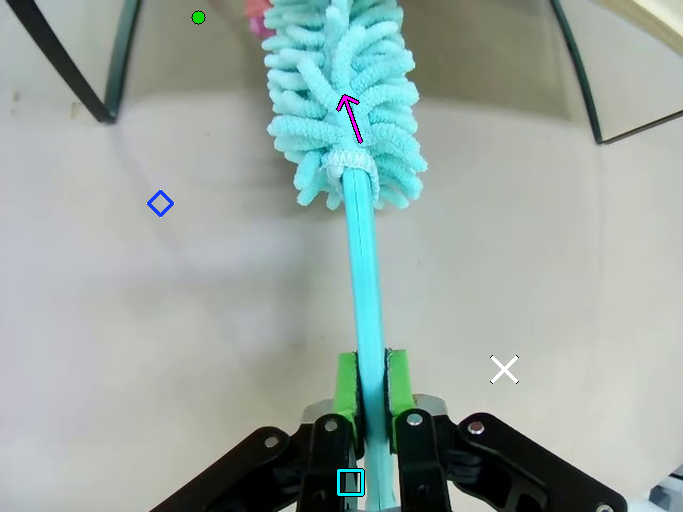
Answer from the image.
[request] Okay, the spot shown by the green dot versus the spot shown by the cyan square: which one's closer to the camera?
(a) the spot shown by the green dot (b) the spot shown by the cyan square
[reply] (b) the spot shown by the cyan square
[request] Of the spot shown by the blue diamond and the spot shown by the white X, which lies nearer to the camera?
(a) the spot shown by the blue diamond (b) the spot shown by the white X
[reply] (a) the spot shown by the blue diamond
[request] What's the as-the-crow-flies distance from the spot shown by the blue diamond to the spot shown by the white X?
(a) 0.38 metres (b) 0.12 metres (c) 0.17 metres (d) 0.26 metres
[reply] (d) 0.26 metres
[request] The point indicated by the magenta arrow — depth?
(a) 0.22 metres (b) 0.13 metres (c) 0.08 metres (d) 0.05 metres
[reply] (b) 0.13 metres
